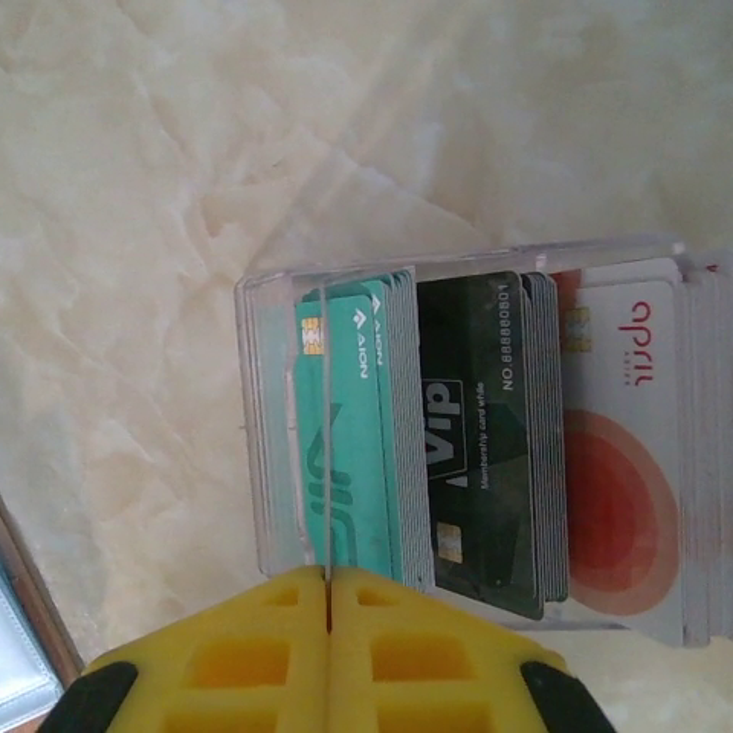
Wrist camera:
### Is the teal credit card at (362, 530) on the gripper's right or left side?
Right.

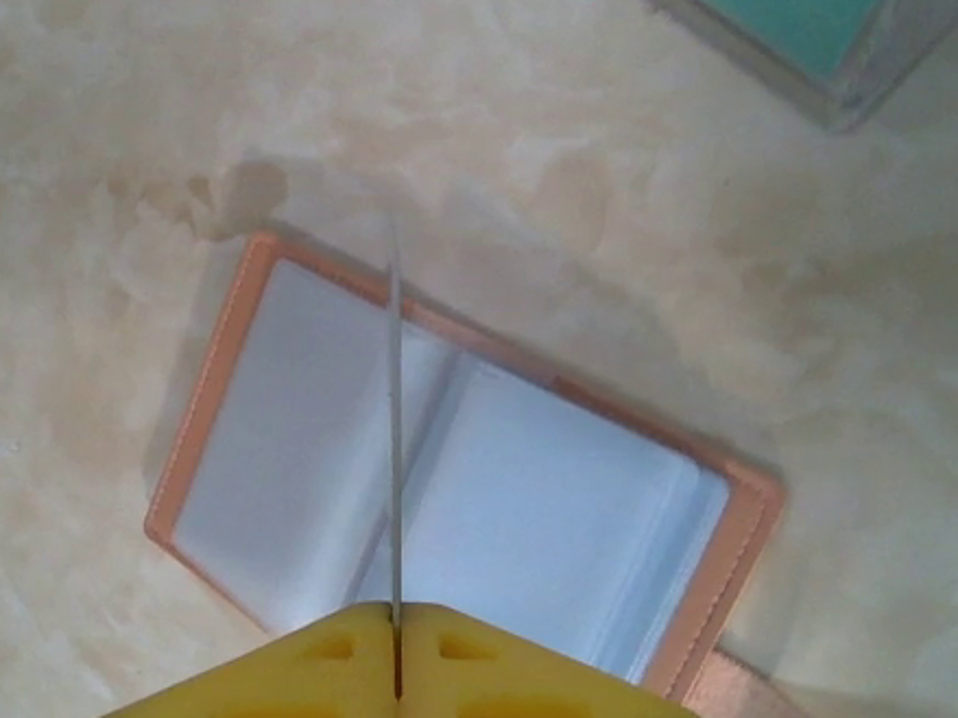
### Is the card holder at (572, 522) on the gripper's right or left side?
Right.

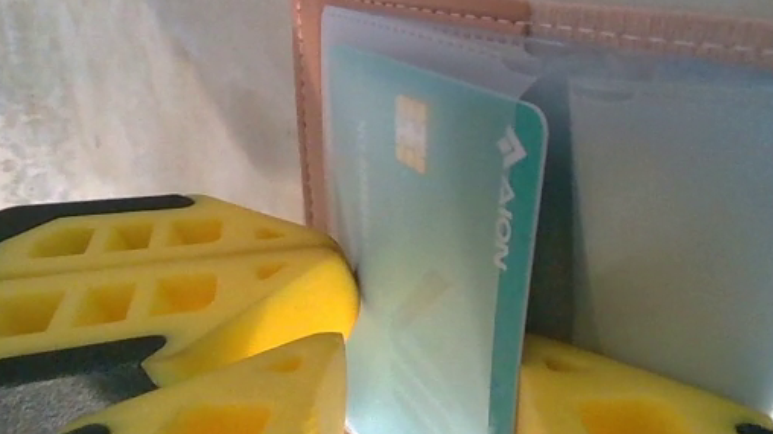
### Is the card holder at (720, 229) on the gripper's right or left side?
Right.

